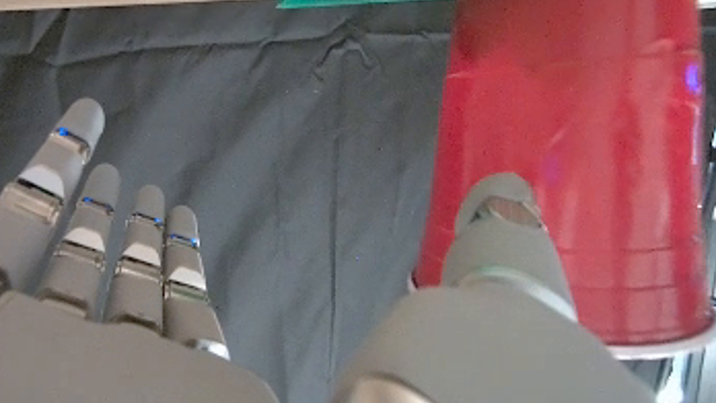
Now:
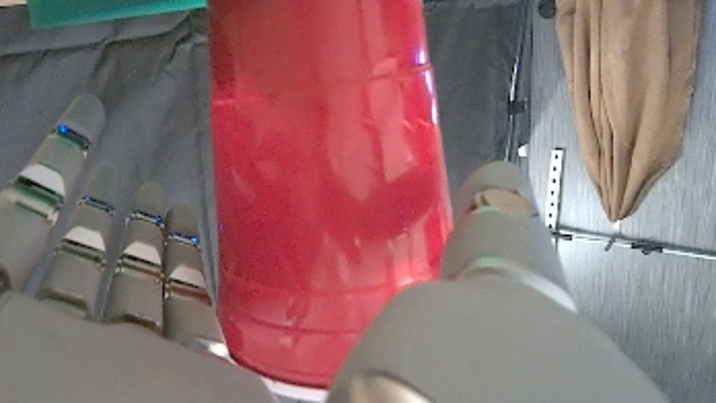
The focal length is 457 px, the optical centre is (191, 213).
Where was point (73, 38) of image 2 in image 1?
[237, 35]
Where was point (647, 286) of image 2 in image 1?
out of view
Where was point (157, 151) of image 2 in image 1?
[298, 150]
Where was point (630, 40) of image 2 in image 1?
out of view
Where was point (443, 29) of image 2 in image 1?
hidden
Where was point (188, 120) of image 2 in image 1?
[333, 124]
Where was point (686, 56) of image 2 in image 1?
out of view
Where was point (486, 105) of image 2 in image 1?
hidden
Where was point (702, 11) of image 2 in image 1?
out of view
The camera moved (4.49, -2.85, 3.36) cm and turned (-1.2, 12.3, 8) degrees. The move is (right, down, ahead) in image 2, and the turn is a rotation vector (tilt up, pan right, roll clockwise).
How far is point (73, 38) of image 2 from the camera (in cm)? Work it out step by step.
In image 1: (237, 35)
Lens distortion: small, but non-square pixels can throw off triangulation
Estimated depth ≈ 56.2 cm
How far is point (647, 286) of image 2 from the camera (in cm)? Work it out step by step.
In image 1: out of view, so can't triangulate
Estimated depth ≈ 169.8 cm
